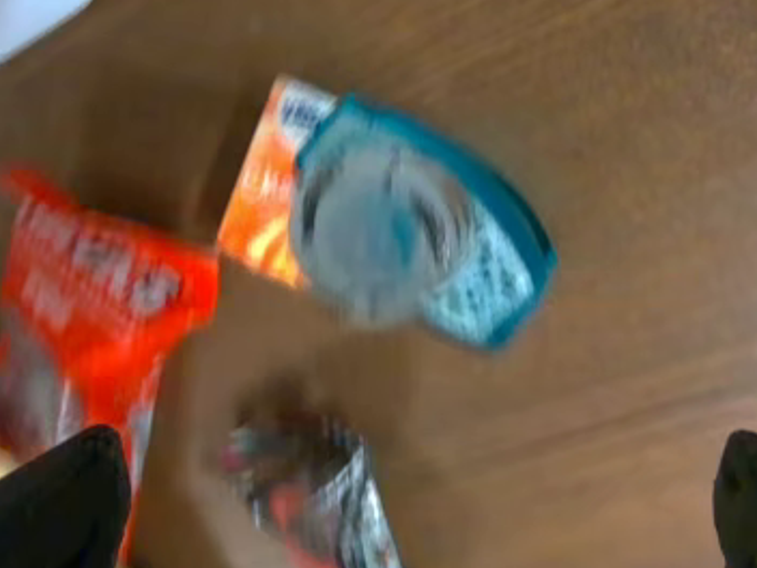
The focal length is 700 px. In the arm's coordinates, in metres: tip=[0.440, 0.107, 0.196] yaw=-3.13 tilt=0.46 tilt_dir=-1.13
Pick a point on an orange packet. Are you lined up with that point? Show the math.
Orange packet: at (254, 233)
Going straight down, the gripper lands at: (514, 296)
Gap right in the image ≈ -0.105 m
Gap up in the image ≈ 0.023 m
Image right, in the arm's axes = (cos(yaw), sin(yaw)) = (cos(-3.13), sin(-3.13)) = (-1.000, -0.012)
Image up, in the arm's axes = (-sin(yaw), cos(yaw)) = (0.012, -1.000)
Move = gap right × image right + gap up × image up = -0.105 × (-1.000, -0.012) + 0.023 × (0.012, -1.000) = (0.105, -0.022) m
Goal = tip + move = (0.440, 0.107) + (0.105, -0.022) = (0.545, 0.085) m
Length of the move = √(0.105² + (-0.022)²) = 0.107 m
Lined up (within 0.02 m)? 0.107 ≥ 0.02, so no
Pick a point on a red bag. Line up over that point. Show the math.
Red bag: at (110, 289)
Going straight down, the gripper lands at: (514, 296)
Gap right in the image ≈ -0.160 m
Gap up in the image ≈ 0.001 m
Image right, in the arm's axes = (cos(yaw), sin(yaw)) = (cos(-3.13), sin(-3.13)) = (-1.000, -0.012)
Image up, in the arm's axes = (-sin(yaw), cos(yaw)) = (0.012, -1.000)
Move = gap right × image right + gap up × image up = -0.160 × (-1.000, -0.012) + 0.001 × (0.012, -1.000) = (0.160, 0.001) m
Goal = tip + move = (0.440, 0.107) + (0.160, 0.001) = (0.600, 0.108) m
Length of the move = √(0.160² + 0.001²) = 0.160 m
Lined up before the move (within 0.02 m)? 0.160 ≥ 0.02, so no
